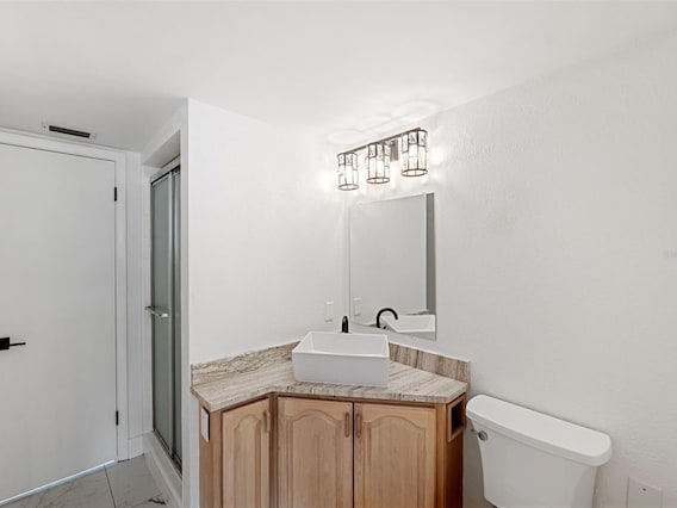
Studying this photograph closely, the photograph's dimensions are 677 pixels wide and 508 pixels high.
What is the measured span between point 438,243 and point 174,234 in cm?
160

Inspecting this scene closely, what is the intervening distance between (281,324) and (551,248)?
4.72 feet

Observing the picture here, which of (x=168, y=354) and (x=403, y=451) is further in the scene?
(x=168, y=354)

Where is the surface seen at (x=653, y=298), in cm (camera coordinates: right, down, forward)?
(111, 16, 126)

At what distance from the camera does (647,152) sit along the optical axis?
4.15 feet

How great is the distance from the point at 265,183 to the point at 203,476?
5.01 feet

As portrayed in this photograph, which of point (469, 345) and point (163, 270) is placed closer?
point (469, 345)

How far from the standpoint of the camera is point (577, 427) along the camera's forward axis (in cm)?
138

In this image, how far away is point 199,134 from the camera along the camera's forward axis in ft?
5.60

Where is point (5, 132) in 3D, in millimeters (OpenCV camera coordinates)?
(-2019, -732, 1989)

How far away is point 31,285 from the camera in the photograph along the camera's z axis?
2066mm

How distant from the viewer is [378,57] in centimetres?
134

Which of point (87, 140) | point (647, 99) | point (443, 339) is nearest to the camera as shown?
point (647, 99)

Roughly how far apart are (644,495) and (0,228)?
334 cm

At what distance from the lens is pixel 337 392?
1592mm

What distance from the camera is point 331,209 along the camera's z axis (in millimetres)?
2344

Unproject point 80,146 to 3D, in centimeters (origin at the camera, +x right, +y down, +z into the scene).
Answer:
(-174, -73, 224)

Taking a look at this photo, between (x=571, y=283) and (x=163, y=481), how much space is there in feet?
8.25

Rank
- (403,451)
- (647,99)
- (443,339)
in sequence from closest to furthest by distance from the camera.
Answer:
(647,99) → (403,451) → (443,339)

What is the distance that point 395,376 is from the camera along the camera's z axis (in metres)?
1.80

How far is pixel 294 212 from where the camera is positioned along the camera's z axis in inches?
84.3

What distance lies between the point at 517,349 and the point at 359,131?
1458mm

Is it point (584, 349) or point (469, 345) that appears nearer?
point (584, 349)
